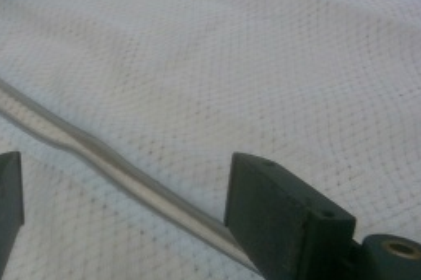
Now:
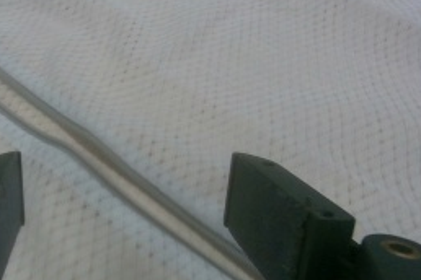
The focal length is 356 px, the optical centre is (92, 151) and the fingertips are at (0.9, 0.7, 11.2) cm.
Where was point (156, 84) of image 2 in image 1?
[154, 91]
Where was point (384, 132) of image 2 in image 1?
[368, 120]
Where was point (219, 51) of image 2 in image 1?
[211, 58]
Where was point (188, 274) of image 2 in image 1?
[189, 254]
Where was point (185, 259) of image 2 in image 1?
[185, 242]
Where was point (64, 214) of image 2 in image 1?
[75, 207]
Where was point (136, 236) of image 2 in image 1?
[140, 224]
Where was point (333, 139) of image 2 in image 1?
[320, 129]
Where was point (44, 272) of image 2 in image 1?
[60, 258]
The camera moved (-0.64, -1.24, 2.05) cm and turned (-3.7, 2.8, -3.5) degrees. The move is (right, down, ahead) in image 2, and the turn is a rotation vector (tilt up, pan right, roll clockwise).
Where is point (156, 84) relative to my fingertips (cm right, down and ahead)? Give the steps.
Same point in image 1: (154, 91)
Lens distortion: small
Corrected for the turn = (154, 91) rotated by (3.7, -2.8, 3.5) degrees = (141, 71)
Disparity in x = 141 - 156 = -15 px
Pixels from centre = 141 - 92 = 49 px
Depth = (focal length · move right - pixels from centre · move ahead) / disparity = (356 · (-0.64) - 49 · 2.05) / (-15) = (-227.84 - 100.45) / (-15) = -328.29 / (-15) = 21.9 cm
Right of the camera = (x - centre x) · depth / focal length = (156 - 92) · 21.9 / 356 = 3.9 cm
Down from the camera = (y - centre y) · depth / focal length = (84 - 151) · 21.9 / 356 = -4.1 cm
Offset = (right, down, depth) - fingertips = (3.9, -4.1, 21.9) - (0.9, 0.7, 11.2) = (3.0, -4.8, 10.7) cm
Between the fingers? no
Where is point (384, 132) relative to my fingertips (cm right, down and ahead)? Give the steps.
Same point in image 1: (368, 120)
Lens distortion: small
Corrected for the turn = (368, 120) rotated by (3.7, -2.8, 3.5) degrees = (345, 114)
Disparity in x = 345 - 384 = -39 px
Pixels from centre = 345 - 92 = 253 px
Depth = (focal length · move right - pixels from centre · move ahead) / disparity = (356 · (-0.64) - 253 · 2.05) / (-39) = (-227.84 - 518.65) / (-39) = -746.49 / (-39) = 19.1 cm
Right of the camera ≈ 15.8 cm
Down from the camera ≈ -1.0 cm
Offset = (right, down, depth) - fingertips = (15.8, -1.0, 19.1) - (0.9, 0.7, 11.2) = (14.9, -1.7, 7.9) cm
Between the fingers? no
